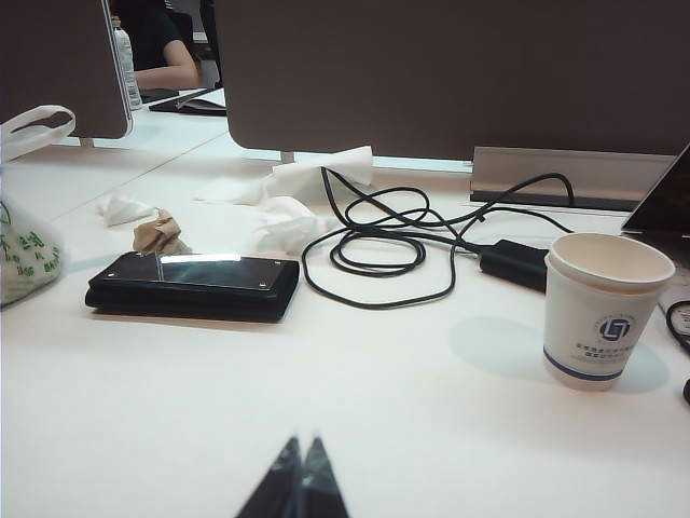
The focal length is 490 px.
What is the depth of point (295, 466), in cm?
29.2
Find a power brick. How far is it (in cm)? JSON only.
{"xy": [516, 262], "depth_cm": 48.2}
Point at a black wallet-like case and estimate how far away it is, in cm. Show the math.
Position in the image: (195, 285)
Edge pixels: (89, 281), (294, 292)
Apparent size = √((294 − 89)² + (292 − 281)²) = 205 px
Physical size ≈ 18.0 cm
Distance = focal length × physical size / apparent size = 490 × 18.0 / 205 = 43.0 cm
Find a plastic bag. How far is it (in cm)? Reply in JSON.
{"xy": [22, 248], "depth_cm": 45.4}
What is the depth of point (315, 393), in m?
0.347
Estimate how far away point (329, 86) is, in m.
0.789
